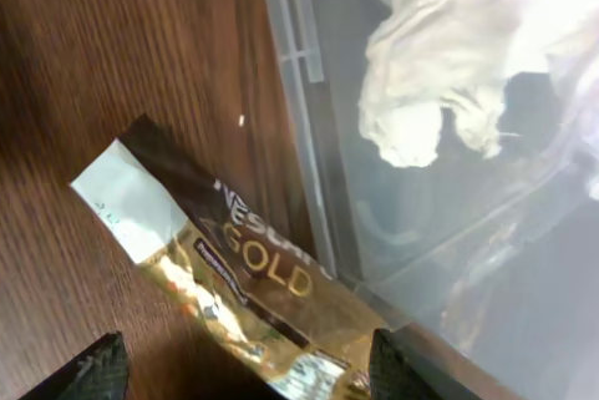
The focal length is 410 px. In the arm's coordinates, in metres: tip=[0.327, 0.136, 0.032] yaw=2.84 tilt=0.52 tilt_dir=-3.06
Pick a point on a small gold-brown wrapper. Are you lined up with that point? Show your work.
Small gold-brown wrapper: pixel (224, 283)
Going straight down, the gripper lands at: (223, 324)
Error right in the picture: about 0.002 m
Error up in the picture: about 0.011 m
Picture right, in the arm's axes = (cos(yaw), sin(yaw)) = (cos(2.84), sin(2.84)) = (-0.955, 0.297)
Picture up, in the arm's axes = (-sin(yaw), cos(yaw)) = (-0.297, -0.955)
Move = error right * picture right + error up * picture up = 0.002 * (-0.955, 0.297) + 0.011 * (-0.297, -0.955) = (-0.005, -0.010) m
Target = tip + move = (0.327, 0.136) + (-0.005, -0.010) = (0.322, 0.126) m
Length of the move = sqrt((-0.005)^2 + (-0.010)^2) = 0.011 m
Lined up (within 0.02 m)? 0.011 < 0.02, so yes
